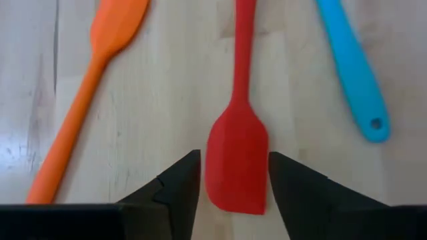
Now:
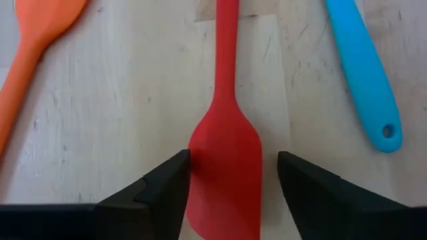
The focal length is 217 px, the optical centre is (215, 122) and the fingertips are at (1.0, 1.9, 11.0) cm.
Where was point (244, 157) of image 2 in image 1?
[253, 148]
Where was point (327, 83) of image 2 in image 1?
[326, 86]
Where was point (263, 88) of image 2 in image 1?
[272, 91]
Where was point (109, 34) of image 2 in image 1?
[154, 49]
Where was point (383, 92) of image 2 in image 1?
[372, 92]
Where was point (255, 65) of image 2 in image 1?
[266, 72]
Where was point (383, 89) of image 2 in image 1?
[370, 91]
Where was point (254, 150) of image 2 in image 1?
[262, 139]
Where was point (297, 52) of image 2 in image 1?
[301, 61]
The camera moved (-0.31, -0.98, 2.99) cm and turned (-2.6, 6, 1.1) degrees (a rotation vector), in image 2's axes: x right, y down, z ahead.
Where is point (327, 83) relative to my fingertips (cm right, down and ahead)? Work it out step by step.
Match in image 1: (326, 86)
Lens distortion: small
With the camera's turn undone = (326, 86) rotated by (2.6, -6, -1.1) degrees = (299, 76)
Disparity in x = 299 - 327 = -28 px
Pixels from centre = 299 - 215 = 84 px
Depth = (focal length * move right - pixels from centre * move ahead) / disparity = (217 * (-0.31) - 84 * 2.99) / (-28) = (-67.27 - 251.16) / (-28) = -318.43 / (-28) = 11.4 cm
Right of the camera = (x - centre x) * depth / focal length = (327 - 215) * 11.4 / 217 = 5.9 cm
Down from the camera = (y - centre y) * depth / focal length = (83 - 122) * 11.4 / 217 = -2.0 cm
From the fingertips = (right, down, depth) - fingertips = (5.9, -2.0, 11.4) - (1.0, 1.9, 11.0) = (4.9, -3.9, 0.4) cm
Would the fingertips close on that exact spot? no
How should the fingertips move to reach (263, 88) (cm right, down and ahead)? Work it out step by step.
Match in image 1: (272, 91)
Lens distortion: small
With the camera's turn undone = (272, 91) rotated by (2.6, -6, -1.1) degrees = (248, 81)
Disparity in x = 248 - 263 = -15 px
Pixels from centre = 248 - 215 = 33 px
Depth = (focal length * move right - pixels from centre * move ahead) / disparity = (217 * (-0.31) - 33 * 2.99) / (-15) = (-67.27 - 98.67) / (-15) = -165.94 / (-15) = 11.1 cm
Right of the camera = (x - centre x) * depth / focal length = (263 - 215) * 11.1 / 217 = 2.5 cm
Down from the camera = (y - centre y) * depth / focal length = (88 - 122) * 11.1 / 217 = -1.7 cm
From the fingertips = (right, down, depth) - fingertips = (2.5, -1.7, 11.1) - (1.0, 1.9, 11.0) = (1.5, -3.6, 0.1) cm
Would the fingertips close on that exact spot? no
